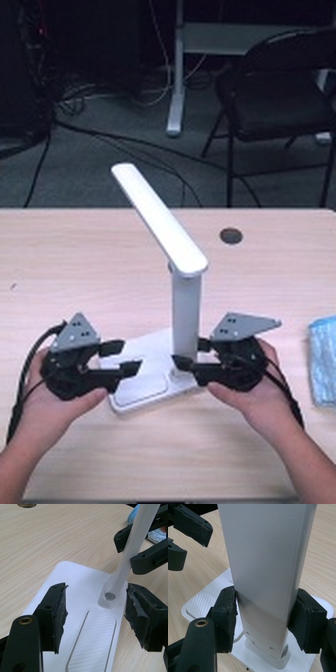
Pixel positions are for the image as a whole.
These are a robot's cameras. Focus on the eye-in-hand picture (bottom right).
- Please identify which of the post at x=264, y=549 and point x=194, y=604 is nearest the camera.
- the post at x=264, y=549
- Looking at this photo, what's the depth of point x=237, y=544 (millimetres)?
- 64 mm
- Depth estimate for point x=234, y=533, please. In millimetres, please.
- 61 mm
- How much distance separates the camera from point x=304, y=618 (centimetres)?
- 7.2 cm
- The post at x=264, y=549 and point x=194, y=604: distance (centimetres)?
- 19.2 cm
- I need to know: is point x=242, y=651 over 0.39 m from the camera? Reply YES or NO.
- NO
